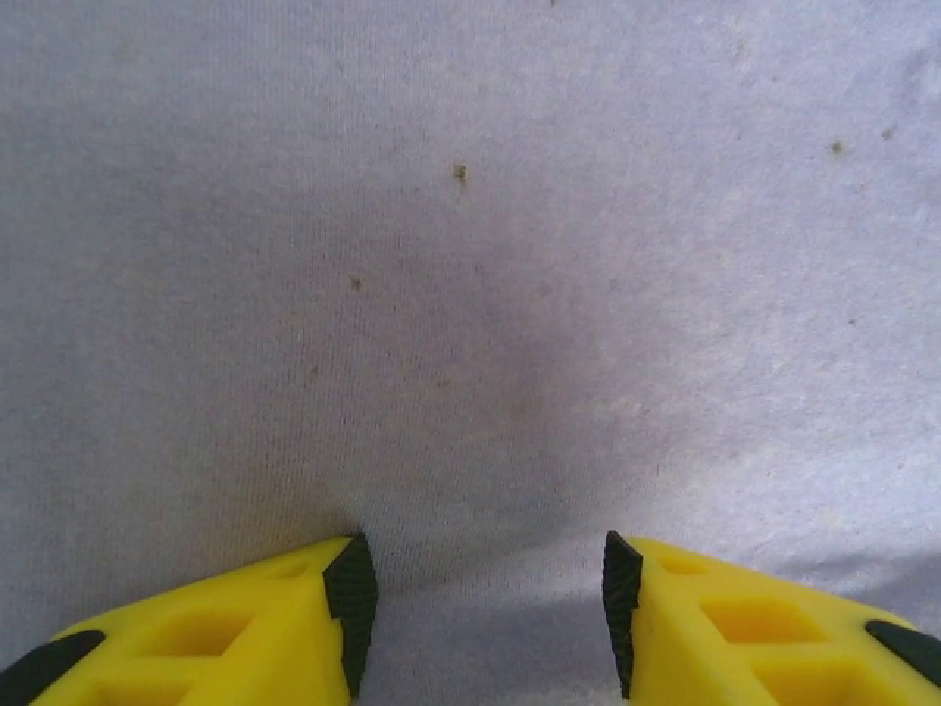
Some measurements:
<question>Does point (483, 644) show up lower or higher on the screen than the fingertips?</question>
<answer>In the photo, point (483, 644) appears lower than the fingertips.</answer>
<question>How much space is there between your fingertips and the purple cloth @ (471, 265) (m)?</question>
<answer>Around 0.049 m to the purple cloth @ (471, 265).</answer>
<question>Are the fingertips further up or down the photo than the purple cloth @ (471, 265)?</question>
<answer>In the photo, the fingertips appear further down.</answer>
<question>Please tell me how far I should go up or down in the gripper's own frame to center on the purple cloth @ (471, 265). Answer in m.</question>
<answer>The gripper should go 0.044 m up.</answer>
